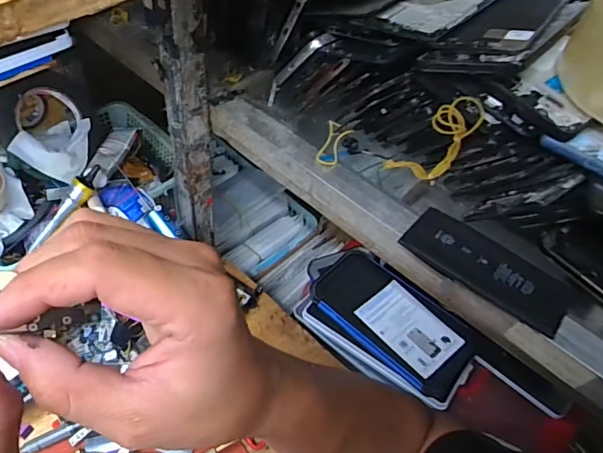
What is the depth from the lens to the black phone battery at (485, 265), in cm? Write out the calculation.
Edge pixels: (412, 224), (564, 316)
Real size across the view ~ 12.0 cm
Apparent size = sqrt((564 - 412)**2 + (316 - 224)**2) = 178 px
Focal length ~ 470 px
Distance = focal length * real size / apparent size = 470 * 12.0 / 178 = 31.7 cm
